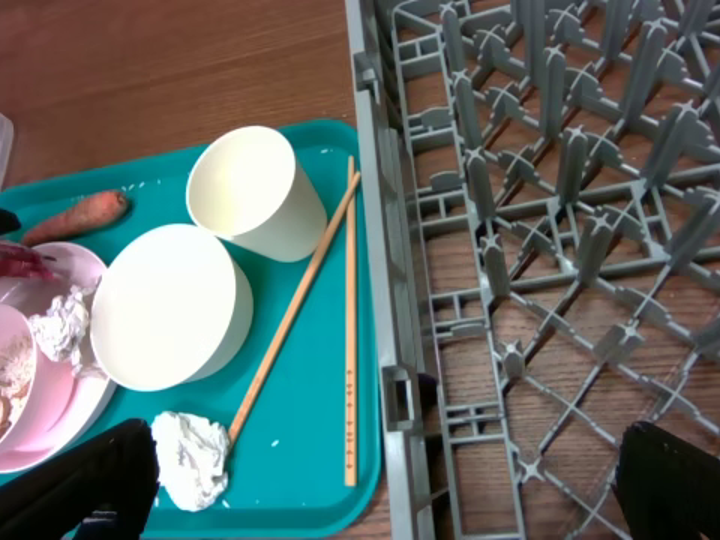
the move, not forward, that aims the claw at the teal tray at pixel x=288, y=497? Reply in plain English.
The end effector points straight at the teal tray after shifting 6.5 centimetres left and 19.9 centimetres down.
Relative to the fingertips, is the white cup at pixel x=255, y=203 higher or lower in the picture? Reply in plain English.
The white cup at pixel x=255, y=203 is higher in the picture.
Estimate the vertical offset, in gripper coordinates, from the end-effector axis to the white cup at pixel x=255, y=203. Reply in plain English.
The TCP, moving up or down in the gripper's own frame to center on the white cup at pixel x=255, y=203, needs to go 3.2 centimetres down.
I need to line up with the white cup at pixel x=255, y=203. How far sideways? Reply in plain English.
Relative to the jaws, the side-to-side position of the white cup at pixel x=255, y=203 is 9.6 centimetres left.
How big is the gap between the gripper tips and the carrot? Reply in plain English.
From the fingertips, the distance to the carrot comes to 41.4 centimetres.
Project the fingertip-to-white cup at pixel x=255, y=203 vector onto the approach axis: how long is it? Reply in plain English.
Ignoring sideways offset, the white cup at pixel x=255, y=203 is ahead of the fingertips along the gripper's axis by 26.7 centimetres.
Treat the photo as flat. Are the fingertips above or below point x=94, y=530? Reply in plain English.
The fingertips appear above point x=94, y=530 in the photo.
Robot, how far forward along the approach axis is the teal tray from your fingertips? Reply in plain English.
The remaining forward travel before the fingers are even with the teal tray is 15.6 centimetres.
